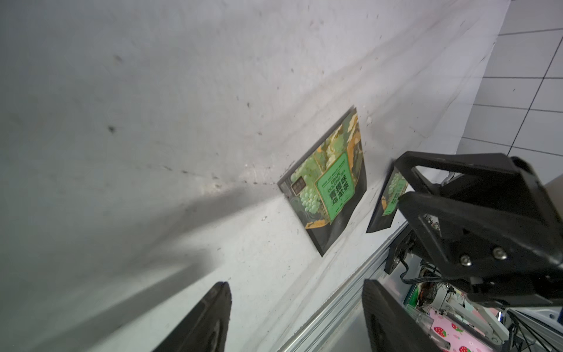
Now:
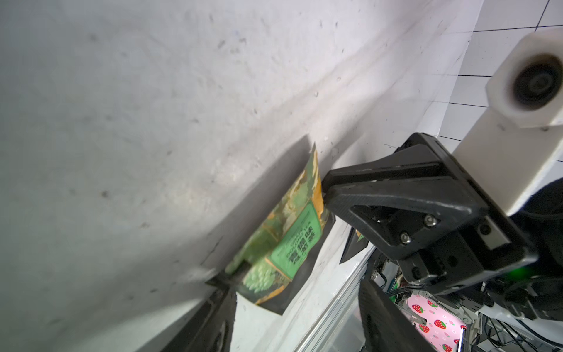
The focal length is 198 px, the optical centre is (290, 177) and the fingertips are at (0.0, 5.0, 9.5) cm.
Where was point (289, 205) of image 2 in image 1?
[331, 148]
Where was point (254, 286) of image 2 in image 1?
[305, 204]
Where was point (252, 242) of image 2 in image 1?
[306, 165]
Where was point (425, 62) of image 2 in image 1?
[447, 58]
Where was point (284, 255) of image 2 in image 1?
[326, 189]
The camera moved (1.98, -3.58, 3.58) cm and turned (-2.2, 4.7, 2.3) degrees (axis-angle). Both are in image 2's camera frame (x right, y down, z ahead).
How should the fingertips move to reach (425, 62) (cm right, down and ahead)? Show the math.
Same point in image 1: (447, 58)
Lens distortion: small
Corrected for the turn = (447, 58) rotated by (2.2, -4.7, -2.3) degrees = (421, 49)
Disparity in y = 49 − 62 = -13 px
Pixels from centre = 49 − 177 = -128 px
Depth = (focal length × move down − pixels from centre × move ahead) / disparity = (198 × (-3.58) − (-128) × 3.58) / (-13) = (-708.84 − (-458.24)) / (-13) = -250.6 / (-13) = 19.3 cm
Right of the camera ≈ 13.0 cm
Down from the camera ≈ -10.5 cm
Offset = (right, down, depth) − fingertips = (13.0, -10.5, 19.3) − (0.0, 5.0, 9.5) = (13.0, -15.5, 9.8) cm
Between the fingers? no
